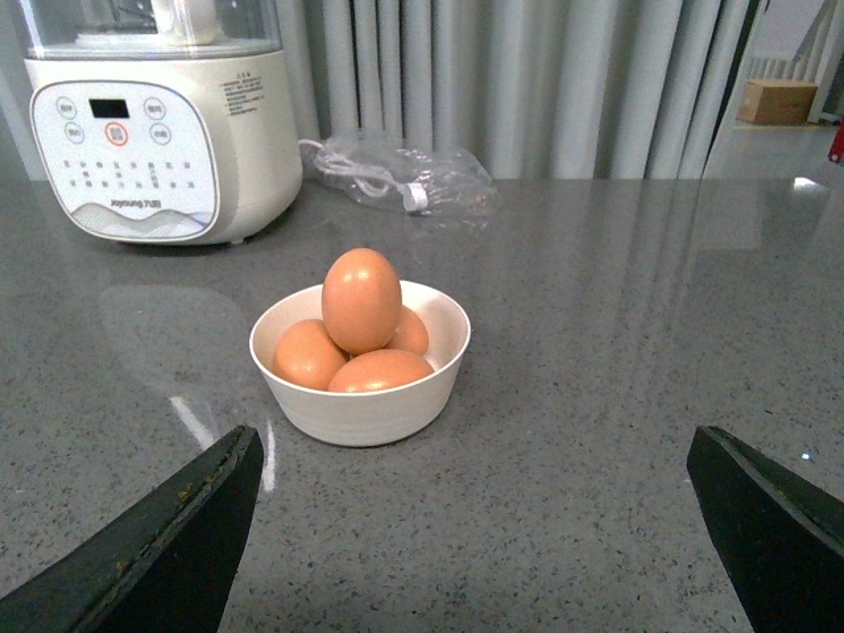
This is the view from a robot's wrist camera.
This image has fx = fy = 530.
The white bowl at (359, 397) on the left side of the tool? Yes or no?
yes
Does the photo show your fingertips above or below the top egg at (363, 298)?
below
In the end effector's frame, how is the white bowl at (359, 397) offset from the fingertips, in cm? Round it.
4cm to the left, 8cm down and 11cm forward
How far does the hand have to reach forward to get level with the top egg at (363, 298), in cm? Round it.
roughly 16cm
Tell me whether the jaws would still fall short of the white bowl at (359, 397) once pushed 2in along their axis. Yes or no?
yes
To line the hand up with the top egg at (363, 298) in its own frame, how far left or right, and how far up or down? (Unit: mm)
39mm to the left and 53mm down
